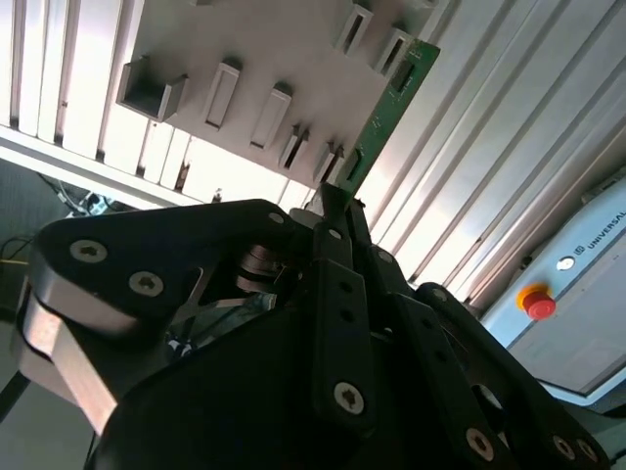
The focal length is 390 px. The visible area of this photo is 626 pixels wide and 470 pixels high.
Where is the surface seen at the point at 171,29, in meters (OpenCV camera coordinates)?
(-0.114, -0.164, 0.312)

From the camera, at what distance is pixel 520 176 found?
1.255ft

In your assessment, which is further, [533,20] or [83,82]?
[83,82]

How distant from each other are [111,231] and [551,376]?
571mm

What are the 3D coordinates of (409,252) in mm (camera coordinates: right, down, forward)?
(109, 22, 432)

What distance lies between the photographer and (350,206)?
0.158 m

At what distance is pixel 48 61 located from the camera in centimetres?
33.3

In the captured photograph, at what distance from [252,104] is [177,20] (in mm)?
87

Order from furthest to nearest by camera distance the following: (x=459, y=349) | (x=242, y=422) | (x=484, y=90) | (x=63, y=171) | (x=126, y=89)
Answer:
1. (x=63, y=171)
2. (x=484, y=90)
3. (x=126, y=89)
4. (x=459, y=349)
5. (x=242, y=422)

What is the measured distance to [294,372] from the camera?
0.074 m

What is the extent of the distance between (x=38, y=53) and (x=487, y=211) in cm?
44.5

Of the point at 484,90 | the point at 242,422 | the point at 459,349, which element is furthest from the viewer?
the point at 484,90

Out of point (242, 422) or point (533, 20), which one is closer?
point (242, 422)

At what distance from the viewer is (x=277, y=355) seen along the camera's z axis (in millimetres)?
76

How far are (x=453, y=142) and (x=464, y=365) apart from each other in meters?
0.300

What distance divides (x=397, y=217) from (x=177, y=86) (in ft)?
0.804

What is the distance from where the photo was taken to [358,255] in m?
0.134

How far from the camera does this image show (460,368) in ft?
0.280

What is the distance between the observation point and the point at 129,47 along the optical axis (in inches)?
12.86

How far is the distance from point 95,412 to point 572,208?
0.459 meters

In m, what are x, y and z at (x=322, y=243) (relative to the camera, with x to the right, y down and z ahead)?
(0.003, 0.003, 0.115)

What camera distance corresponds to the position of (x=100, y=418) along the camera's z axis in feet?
0.224
